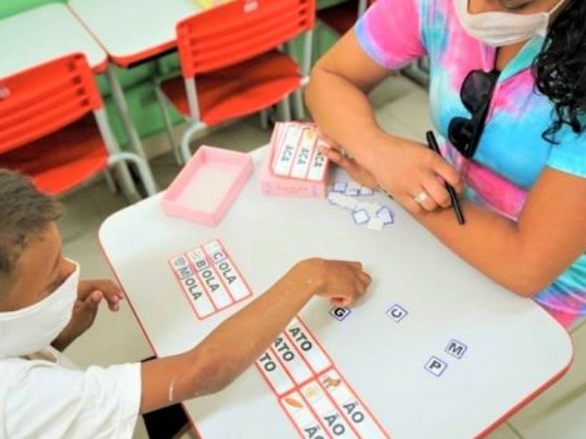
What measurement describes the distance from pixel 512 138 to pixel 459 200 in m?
0.14

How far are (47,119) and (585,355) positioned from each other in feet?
6.18

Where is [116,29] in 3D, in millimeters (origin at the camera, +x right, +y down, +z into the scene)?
(-622, -669, 1962)

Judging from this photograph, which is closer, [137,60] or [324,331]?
[324,331]

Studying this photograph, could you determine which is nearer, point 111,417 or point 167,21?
point 111,417

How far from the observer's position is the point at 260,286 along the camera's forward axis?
101 centimetres

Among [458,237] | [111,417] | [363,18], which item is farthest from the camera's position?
[363,18]

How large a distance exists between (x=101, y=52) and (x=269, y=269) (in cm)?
123

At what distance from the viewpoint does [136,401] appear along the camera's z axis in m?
0.82

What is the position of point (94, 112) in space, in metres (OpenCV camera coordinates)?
(-0.65, -0.35, 1.84)

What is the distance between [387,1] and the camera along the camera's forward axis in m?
1.14

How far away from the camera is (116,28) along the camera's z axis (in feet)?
6.46

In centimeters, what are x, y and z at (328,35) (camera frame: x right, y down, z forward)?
(19, -98, 294)

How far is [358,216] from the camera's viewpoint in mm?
1103

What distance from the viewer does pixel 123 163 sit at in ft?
7.27

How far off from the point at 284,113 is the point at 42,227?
73.9 inches

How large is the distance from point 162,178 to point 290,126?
1.55 meters

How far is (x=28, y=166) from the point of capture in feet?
6.29

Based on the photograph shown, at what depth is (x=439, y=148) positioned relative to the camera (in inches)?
48.5

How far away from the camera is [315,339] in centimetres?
94

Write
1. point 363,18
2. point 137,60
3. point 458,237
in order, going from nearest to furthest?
1. point 458,237
2. point 363,18
3. point 137,60

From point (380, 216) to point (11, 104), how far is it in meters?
1.15

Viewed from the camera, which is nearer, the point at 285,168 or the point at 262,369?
the point at 262,369
